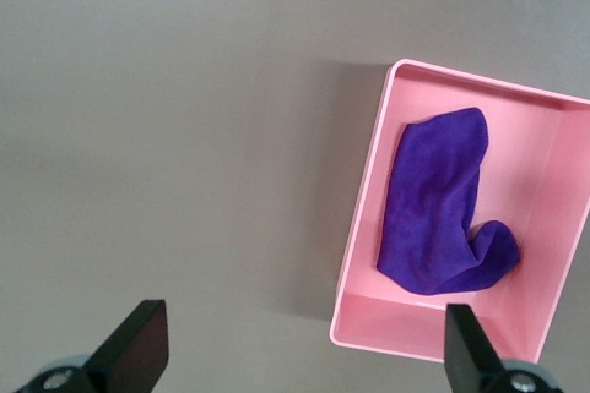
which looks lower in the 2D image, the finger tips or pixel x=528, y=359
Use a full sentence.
In the 2D image, pixel x=528, y=359 appears lower than the finger tips.
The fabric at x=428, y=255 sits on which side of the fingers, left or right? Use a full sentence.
Measured against the claw, the fabric lies right.
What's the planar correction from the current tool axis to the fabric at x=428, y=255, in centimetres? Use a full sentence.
In the gripper's frame, pointing the fingers straight at the fabric at x=428, y=255 calls for a shift of 12.0cm to the right and 12.8cm down.
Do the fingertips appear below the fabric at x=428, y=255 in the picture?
Yes.
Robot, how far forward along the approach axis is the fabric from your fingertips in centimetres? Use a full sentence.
Projected onto the approach axis, the distance from the fingertips to the fabric comes to 40.4cm.
